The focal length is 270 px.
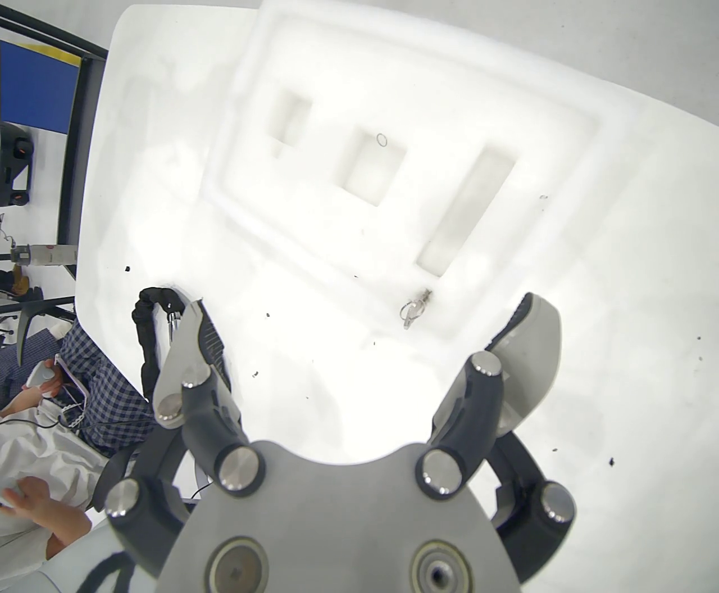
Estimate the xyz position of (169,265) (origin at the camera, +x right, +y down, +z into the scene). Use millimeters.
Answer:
(-262, -31, 386)

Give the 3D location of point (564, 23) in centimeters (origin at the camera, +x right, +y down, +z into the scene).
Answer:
(14.9, -18.1, 15.9)

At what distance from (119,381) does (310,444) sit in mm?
547

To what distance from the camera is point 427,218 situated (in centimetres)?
20.3

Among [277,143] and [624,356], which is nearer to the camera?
[624,356]

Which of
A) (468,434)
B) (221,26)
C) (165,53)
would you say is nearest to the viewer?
(468,434)

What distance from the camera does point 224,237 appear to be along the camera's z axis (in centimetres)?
33.5

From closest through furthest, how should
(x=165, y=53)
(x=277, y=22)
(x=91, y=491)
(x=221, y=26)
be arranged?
(x=277, y=22) < (x=221, y=26) < (x=165, y=53) < (x=91, y=491)

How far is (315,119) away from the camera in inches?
8.97

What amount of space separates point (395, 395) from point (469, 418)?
0.214 metres

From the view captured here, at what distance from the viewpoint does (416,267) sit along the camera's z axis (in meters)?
0.210

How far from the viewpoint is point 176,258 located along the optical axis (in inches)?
14.87

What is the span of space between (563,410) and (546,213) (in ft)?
0.526

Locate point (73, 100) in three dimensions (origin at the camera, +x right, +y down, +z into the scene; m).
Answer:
(-0.888, -0.601, 0.777)

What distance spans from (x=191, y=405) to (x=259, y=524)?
0.133 ft

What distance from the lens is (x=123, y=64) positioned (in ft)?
1.223

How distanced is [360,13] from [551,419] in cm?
36.4

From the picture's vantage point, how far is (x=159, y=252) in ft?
1.287

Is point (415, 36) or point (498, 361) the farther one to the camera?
point (415, 36)

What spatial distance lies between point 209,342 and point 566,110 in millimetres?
240

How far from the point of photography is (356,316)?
27.5 centimetres

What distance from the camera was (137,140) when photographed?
1.242ft

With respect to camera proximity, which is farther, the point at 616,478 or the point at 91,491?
the point at 91,491
